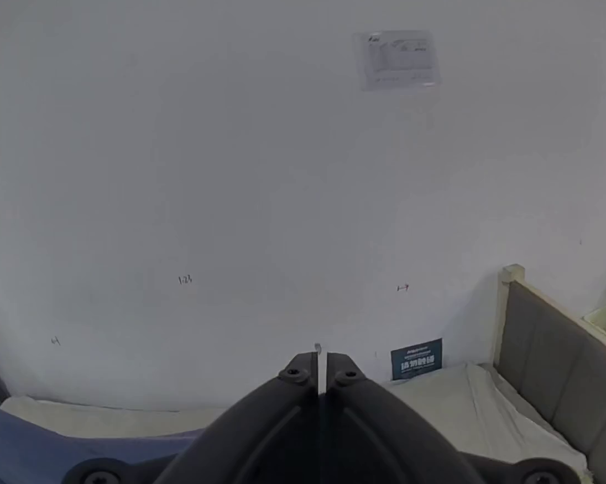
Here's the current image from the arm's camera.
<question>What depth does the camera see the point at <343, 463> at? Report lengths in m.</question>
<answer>Its depth is about 0.079 m.</answer>
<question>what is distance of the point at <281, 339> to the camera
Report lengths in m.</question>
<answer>The camera is 0.915 m from the point at <281, 339>.</answer>
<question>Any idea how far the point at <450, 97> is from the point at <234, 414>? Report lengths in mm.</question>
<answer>approx 918 mm</answer>
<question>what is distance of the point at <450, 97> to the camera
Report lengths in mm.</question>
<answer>It's about 751 mm away.</answer>
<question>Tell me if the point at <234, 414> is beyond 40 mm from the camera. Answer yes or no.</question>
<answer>Yes.</answer>
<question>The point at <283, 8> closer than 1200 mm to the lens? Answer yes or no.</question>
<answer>Yes.</answer>
